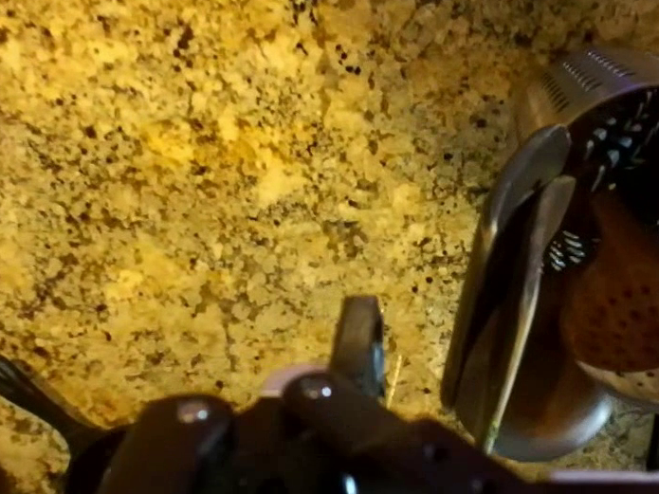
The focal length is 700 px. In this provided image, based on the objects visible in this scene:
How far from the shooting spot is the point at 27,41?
1.654 ft

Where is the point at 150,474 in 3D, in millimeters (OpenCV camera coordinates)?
(-23, 30, 97)

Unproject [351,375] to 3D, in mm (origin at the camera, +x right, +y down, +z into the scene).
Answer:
(4, 23, 126)

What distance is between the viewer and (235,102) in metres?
0.488

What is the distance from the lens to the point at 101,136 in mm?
517

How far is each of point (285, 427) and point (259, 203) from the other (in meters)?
0.404

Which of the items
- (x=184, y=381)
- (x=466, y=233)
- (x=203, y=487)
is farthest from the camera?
(x=184, y=381)

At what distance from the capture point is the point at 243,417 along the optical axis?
117 mm

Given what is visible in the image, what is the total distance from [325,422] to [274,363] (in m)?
0.451

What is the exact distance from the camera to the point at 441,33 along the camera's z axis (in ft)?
1.456

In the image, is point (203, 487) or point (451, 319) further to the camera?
point (451, 319)

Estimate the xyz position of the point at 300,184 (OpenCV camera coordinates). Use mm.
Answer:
(-19, -44, 498)

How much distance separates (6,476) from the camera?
2.093 feet

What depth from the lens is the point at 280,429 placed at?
11.3 centimetres

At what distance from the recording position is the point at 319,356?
21.31 inches

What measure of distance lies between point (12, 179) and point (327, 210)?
8.95 inches

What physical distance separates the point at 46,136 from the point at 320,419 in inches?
18.56

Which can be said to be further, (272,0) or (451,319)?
(451,319)

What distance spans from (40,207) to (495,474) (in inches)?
20.36

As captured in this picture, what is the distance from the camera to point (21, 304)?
578 millimetres

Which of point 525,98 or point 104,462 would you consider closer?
point 525,98

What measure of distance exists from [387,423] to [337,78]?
393 millimetres

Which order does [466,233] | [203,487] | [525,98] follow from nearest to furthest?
[203,487] < [525,98] < [466,233]
